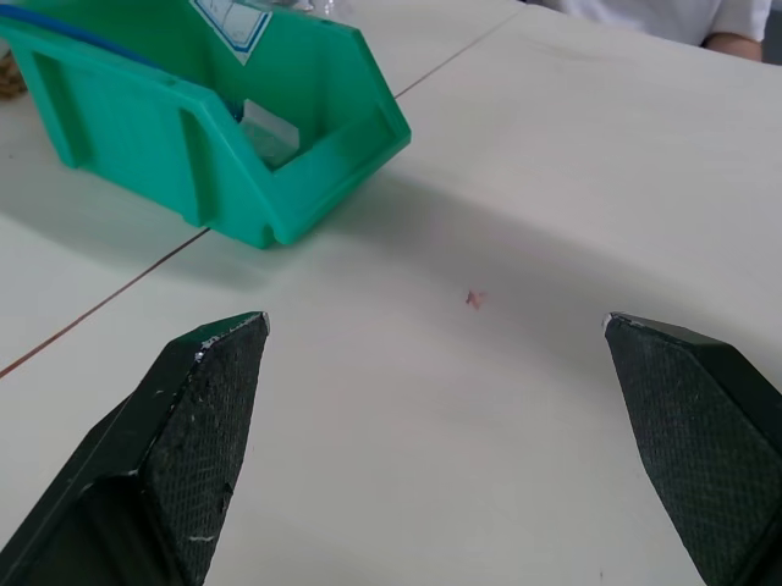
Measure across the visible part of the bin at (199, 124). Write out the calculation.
Physical span ≈ 19.2 cm
Endpoints: (43, 124), (408, 124)
Apparent span = 408 − 43 = 365 px
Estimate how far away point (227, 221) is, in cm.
23.1
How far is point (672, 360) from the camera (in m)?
0.079
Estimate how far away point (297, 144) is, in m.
0.294
